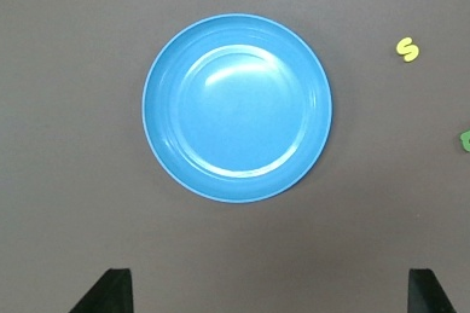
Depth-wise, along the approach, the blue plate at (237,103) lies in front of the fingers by 34.7 cm.
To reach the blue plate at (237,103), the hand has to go left.
